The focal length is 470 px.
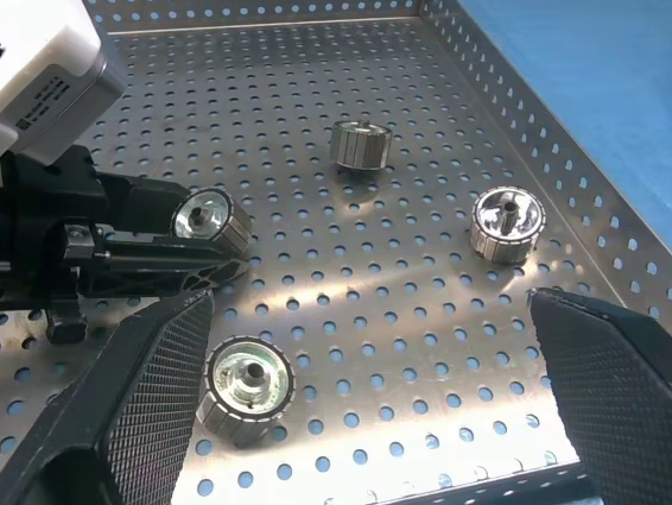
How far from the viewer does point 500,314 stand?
0.247 metres

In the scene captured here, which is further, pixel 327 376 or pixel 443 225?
pixel 443 225

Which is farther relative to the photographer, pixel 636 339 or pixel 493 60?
pixel 493 60

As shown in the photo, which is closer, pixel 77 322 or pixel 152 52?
pixel 77 322

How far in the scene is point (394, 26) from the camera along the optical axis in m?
0.461

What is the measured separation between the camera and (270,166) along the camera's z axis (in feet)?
1.039

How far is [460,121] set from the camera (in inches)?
14.18

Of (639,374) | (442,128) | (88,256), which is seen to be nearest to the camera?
(639,374)

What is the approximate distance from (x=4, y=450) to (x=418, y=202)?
24.7cm

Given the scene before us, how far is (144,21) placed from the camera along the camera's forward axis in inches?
16.15

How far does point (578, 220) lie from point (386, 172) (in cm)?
12.1

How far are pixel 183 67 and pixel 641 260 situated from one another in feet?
1.184

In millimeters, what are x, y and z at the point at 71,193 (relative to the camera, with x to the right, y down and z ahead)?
(-100, -22, 172)

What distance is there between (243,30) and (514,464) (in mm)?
413

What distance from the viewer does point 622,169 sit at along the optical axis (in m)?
0.348

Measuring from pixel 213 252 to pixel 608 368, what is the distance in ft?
0.596

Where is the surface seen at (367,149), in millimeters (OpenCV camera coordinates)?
(19, -65, 296)

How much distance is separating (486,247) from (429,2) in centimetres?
29.9

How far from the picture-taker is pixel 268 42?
42.7 centimetres

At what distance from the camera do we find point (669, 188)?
33.7 centimetres

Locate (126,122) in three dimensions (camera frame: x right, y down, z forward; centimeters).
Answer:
(-15.5, -9.6, 33.9)

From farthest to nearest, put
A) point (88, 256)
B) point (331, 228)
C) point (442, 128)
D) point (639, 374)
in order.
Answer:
point (442, 128) → point (331, 228) → point (88, 256) → point (639, 374)

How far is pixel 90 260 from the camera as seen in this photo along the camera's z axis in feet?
0.590
